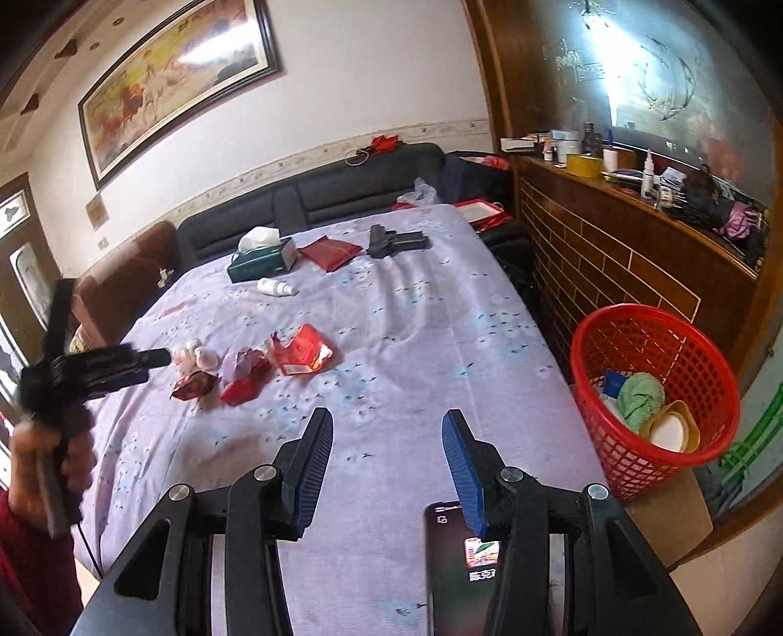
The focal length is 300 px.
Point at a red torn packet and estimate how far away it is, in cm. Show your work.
Position in the image: (306, 354)
Edge pixels: (272, 359), (325, 343)
Size in the image = √((325 − 272)² + (359 − 343)²) = 55 px
Real size ≈ 6.7 cm
Distance = focal length × real size ÷ size in the image = 300 × 6.7 ÷ 55 = 36.5 cm
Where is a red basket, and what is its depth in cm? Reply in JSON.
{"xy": [626, 338], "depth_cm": 27.4}
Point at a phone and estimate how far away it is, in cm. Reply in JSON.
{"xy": [460, 564], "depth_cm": 15.0}
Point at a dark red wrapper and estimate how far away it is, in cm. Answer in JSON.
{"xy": [251, 370], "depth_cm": 33.4}
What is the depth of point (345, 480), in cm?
23.0
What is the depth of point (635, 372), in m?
0.28
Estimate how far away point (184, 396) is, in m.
0.31
